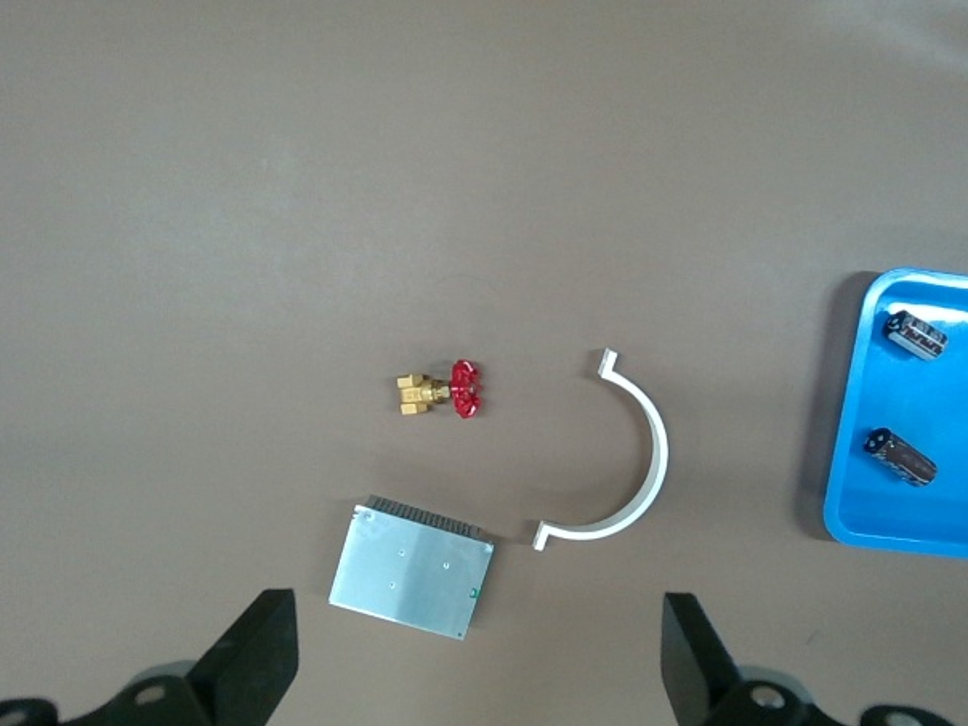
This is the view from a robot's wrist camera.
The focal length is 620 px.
Is the red handwheel seen at (465, 385) higher or lower than the gripper's aim point in the wrist camera, and by what distance? Use cm. Return JSON. Positive means up. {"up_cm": 3.4}
what's the side-to-side gap from the fingers to the grey metal box seen at (414, 564)
Use cm. Return JSON. Count left as positive. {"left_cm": 8.4}
how far to the white curved clip seen at (632, 512) from the fingertips
Use cm. Return JSON. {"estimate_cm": 43.5}
Which way is the red handwheel seen at (465, 385) from the fingertips, left or right, and how far? Use cm. Return JSON. Count left as positive. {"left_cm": 3.6}
